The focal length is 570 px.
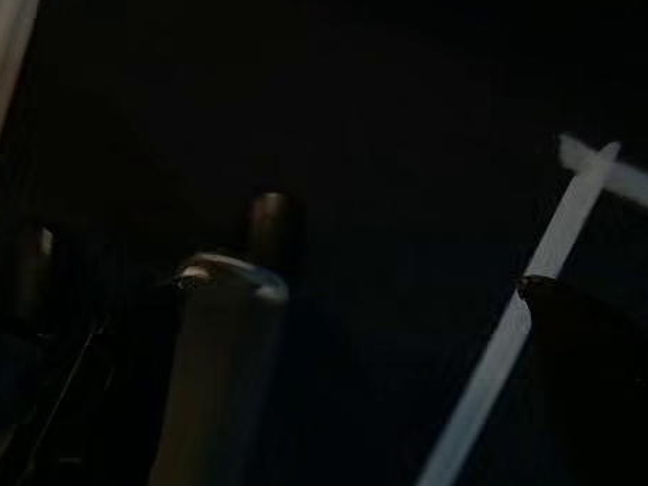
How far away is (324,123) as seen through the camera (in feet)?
2.070

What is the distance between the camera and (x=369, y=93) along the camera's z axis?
0.627 metres

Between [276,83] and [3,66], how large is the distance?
0.311 metres

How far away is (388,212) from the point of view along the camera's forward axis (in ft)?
2.122

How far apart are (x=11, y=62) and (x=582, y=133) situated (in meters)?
0.647

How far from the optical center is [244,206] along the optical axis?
640 mm

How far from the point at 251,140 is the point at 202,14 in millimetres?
149

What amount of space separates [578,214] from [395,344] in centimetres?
25.5

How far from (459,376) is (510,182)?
0.767ft

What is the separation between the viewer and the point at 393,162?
63.9cm

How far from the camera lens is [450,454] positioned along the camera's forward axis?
0.688 metres

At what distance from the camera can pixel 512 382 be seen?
67.9cm

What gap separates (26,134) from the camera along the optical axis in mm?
629

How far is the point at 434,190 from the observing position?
25.36 inches

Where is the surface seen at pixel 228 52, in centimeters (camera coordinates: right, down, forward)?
(-10.7, -21.2, 61.9)

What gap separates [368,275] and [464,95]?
0.753ft

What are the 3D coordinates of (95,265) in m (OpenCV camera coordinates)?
(-0.267, 0.026, 0.652)

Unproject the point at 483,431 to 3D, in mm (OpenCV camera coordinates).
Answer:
(188, 223, 686)
